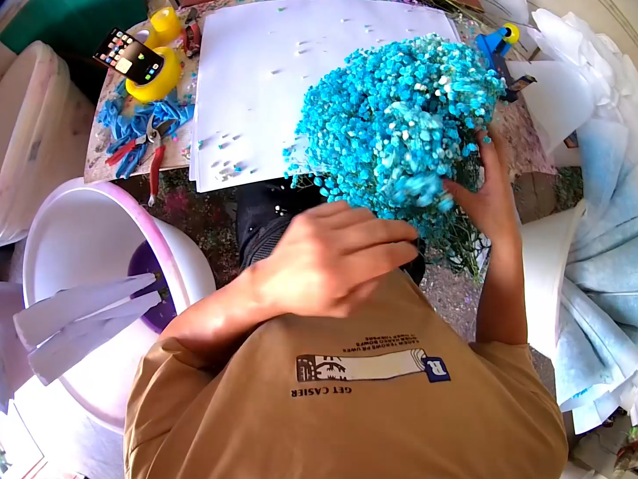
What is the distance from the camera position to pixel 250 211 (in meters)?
0.545

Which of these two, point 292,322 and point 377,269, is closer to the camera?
point 377,269

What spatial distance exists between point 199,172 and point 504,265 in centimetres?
50.4

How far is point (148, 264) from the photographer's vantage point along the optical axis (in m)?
1.025

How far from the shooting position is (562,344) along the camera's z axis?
54.0 cm

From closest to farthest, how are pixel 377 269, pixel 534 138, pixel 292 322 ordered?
1. pixel 377 269
2. pixel 292 322
3. pixel 534 138

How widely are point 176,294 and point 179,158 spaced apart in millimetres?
267

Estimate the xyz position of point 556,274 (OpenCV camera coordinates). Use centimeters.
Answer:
(71.9, 10.8, 57.4)

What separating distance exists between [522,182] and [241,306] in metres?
1.637

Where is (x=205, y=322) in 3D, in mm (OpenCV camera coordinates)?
(-132, 95, 279)

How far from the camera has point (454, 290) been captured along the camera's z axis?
3.830 feet

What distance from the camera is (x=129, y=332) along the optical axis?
0.710 meters

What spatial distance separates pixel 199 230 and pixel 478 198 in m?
0.932

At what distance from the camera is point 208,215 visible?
95.3 cm

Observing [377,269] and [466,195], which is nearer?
[377,269]

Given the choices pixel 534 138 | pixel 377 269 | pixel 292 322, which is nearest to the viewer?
pixel 377 269

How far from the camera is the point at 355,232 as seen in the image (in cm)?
20.3

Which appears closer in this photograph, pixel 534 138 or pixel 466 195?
pixel 466 195

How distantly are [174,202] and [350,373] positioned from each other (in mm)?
945

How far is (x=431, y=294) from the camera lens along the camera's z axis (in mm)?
1140

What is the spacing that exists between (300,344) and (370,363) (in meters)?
0.069

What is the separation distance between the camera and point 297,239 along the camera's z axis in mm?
226

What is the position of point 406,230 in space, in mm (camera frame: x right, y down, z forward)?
(76, -8, 226)
